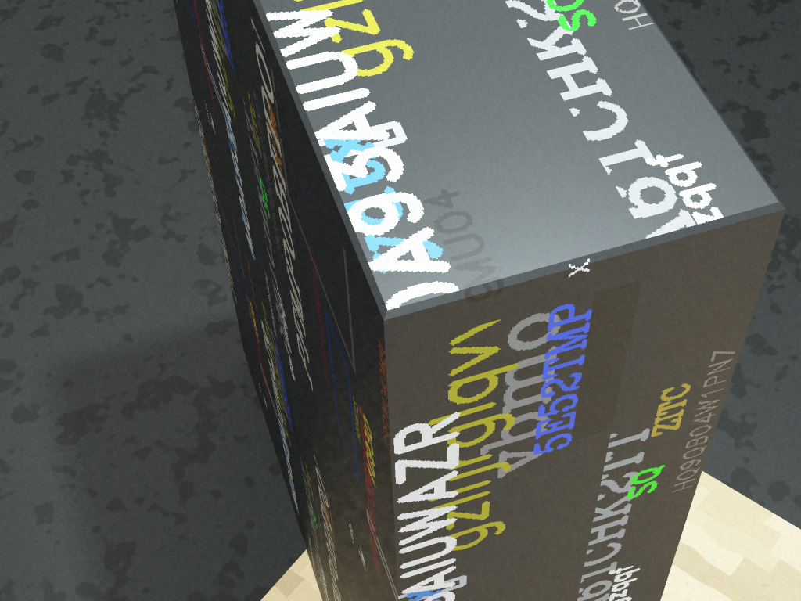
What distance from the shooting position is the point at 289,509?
45.2cm

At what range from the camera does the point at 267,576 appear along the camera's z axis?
1.430 feet

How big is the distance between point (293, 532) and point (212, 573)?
0.101 ft

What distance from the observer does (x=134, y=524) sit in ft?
1.473

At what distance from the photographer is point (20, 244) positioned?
0.529m

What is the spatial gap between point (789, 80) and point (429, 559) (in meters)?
0.428

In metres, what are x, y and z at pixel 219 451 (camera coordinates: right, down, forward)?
(-0.066, 0.055, 0.466)

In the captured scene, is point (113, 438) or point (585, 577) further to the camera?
point (113, 438)

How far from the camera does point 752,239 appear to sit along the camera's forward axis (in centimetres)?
17.0

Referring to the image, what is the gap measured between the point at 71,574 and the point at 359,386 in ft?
0.906

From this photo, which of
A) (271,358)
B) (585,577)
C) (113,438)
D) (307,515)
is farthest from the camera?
(113,438)

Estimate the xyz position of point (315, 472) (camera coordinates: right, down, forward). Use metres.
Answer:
(-0.021, 0.042, 0.317)

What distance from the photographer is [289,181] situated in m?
0.211

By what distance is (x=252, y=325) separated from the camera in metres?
0.401

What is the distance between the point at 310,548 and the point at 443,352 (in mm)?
265

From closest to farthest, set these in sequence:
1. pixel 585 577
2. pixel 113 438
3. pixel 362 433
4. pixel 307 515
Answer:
pixel 362 433 < pixel 585 577 < pixel 307 515 < pixel 113 438

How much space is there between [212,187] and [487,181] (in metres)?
0.251

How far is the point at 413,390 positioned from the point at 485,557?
5.8 centimetres

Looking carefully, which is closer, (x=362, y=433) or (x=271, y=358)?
(x=362, y=433)

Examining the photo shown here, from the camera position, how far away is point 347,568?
30.2 cm

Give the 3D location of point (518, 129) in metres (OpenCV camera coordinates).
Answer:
(0.016, -0.023, 0.176)

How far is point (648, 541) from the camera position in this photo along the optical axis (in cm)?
23.6
